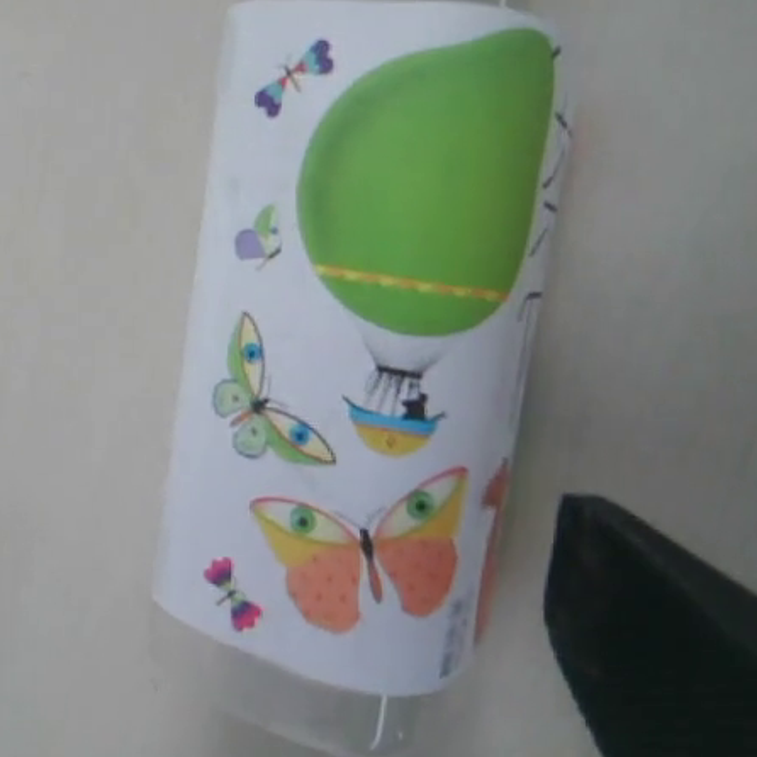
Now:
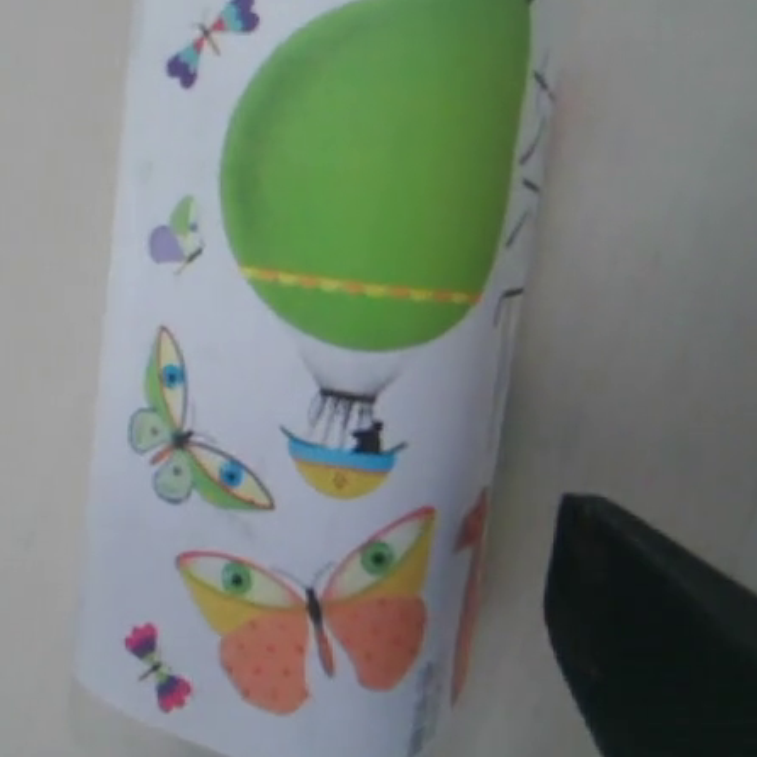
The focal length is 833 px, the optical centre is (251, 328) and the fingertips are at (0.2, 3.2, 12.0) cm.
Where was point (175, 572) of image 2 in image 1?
[250, 515]
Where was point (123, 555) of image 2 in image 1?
[204, 501]
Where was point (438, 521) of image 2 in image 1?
[470, 480]
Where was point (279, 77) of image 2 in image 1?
[349, 111]
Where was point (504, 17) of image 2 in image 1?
[534, 69]
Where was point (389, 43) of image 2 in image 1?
[441, 87]
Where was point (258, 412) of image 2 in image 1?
[325, 384]
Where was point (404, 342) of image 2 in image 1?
[446, 329]
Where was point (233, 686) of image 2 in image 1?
[297, 609]
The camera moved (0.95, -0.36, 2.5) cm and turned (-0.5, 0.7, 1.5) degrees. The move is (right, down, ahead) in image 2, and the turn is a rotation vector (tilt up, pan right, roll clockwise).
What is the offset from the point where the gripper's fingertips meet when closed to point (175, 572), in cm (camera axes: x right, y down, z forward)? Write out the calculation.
Same point in image 1: (250, 515)
Lens distortion: small
With the camera's turn undone = (250, 515) rotated by (0.5, -0.7, -1.5) degrees = (245, 507)
Shift in x = 245 − 175 = 70 px
Pixels from centre = 245 − 251 = -6 px
Depth = (focal length × move right − pixels from centre × move ahead) / shift = (833 × 0.95 − (-6) × 2.5) / 70 = (791.35 − (-15)) / 70 = 806.35 / 70 = 11.5 cm
Right of the camera = (x − centre x) × depth / focal length = (175 − 251) × 11.5 / 833 = -1.0 cm
Down from the camera = (y − centre y) × depth / focal length = (572 − 328) × 11.5 / 833 = 3.4 cm
From the fingertips = (right, down, depth) − fingertips = (-1.0, 3.4, 11.5) − (0.2, 3.2, 12.0) = (-1.2, 0.2, -0.5) cm
Between the fingers? yes
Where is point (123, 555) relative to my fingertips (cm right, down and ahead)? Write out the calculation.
Same point in image 1: (204, 501)
Lens distortion: small
With the camera's turn undone = (204, 501) rotated by (0.5, -0.7, -1.5) degrees = (198, 495)
Shift in x = 198 − 123 = 75 px
Pixels from centre = 198 − 251 = -53 px
Depth = (focal length × move right − pixels from centre × move ahead) / shift = (833 × 0.95 − (-53) × 2.5) / 75 = (791.35 − (-132.5)) / 75 = 923.85 / 75 = 12.3 cm
Right of the camera = (x − centre x) × depth / focal length = (123 − 251) × 12.3 / 833 = -1.9 cm
Down from the camera = (y − centre y) × depth / focal length = (555 − 328) × 12.3 / 833 = 3.4 cm
From the fingertips = (right, down, depth) − fingertips = (-1.9, 3.4, 12.3) − (0.2, 3.2, 12.0) = (-2.1, 0.2, 0.3) cm
Between the fingers? maybe
